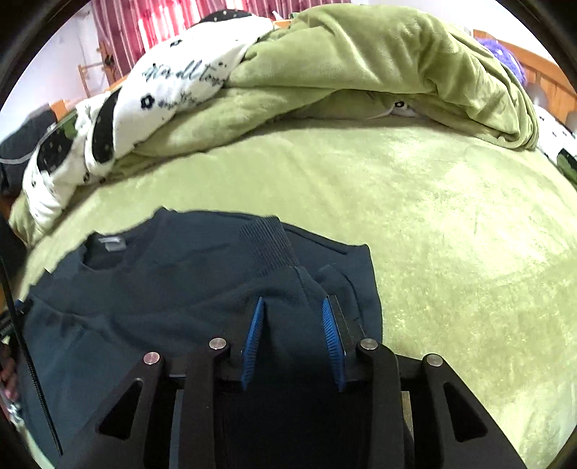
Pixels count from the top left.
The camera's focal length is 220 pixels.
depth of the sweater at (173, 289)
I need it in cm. 15.6
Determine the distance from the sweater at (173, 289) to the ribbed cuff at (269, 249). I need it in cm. 8.4
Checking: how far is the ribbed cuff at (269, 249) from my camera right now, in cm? 15.8
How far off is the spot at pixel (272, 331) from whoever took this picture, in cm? 12.1
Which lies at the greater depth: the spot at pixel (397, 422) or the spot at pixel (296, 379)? spot at pixel (296, 379)
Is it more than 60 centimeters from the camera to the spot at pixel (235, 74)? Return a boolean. False
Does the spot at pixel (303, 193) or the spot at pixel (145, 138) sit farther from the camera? spot at pixel (145, 138)
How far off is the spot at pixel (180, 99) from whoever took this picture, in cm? 26.7
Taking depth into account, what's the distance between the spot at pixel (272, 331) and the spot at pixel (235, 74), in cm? 37.0
